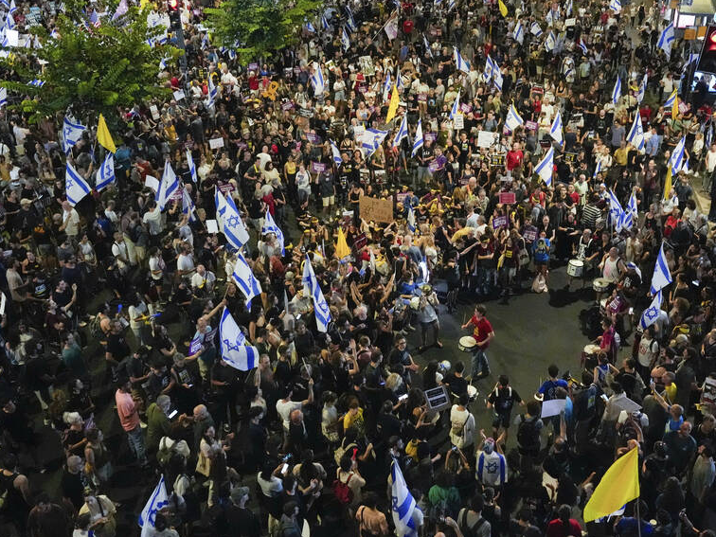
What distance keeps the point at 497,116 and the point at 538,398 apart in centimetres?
1477

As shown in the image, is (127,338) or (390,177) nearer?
(127,338)

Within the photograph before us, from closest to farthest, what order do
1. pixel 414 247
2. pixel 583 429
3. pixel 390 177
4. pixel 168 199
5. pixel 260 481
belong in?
1. pixel 260 481
2. pixel 583 429
3. pixel 414 247
4. pixel 168 199
5. pixel 390 177

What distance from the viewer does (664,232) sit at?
15.9 m

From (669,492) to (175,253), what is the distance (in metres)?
11.2

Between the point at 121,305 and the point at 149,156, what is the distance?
6872 millimetres

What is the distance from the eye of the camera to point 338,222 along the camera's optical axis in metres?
18.2

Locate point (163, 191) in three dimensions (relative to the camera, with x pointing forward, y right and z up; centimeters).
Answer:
(1637, -416, 166)

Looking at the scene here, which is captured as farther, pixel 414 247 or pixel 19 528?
pixel 414 247

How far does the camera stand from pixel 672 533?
9390 mm

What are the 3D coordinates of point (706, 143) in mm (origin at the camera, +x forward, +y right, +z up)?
(21138, 10239, 3676)

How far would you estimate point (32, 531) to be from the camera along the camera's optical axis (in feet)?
31.0

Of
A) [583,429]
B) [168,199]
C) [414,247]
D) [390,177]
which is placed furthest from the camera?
[390,177]

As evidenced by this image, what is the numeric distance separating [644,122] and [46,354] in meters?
17.7

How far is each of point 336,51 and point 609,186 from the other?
16561 mm

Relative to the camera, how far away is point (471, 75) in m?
26.1

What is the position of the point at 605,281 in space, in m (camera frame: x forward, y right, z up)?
(15.00, 5.09, -0.27)

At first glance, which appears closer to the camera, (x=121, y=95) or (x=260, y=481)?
(x=260, y=481)

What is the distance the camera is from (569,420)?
1086cm

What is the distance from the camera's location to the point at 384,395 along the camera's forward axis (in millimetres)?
11376

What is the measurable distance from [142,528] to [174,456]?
1.09 m

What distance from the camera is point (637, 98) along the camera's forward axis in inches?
975

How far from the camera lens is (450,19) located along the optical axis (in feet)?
115
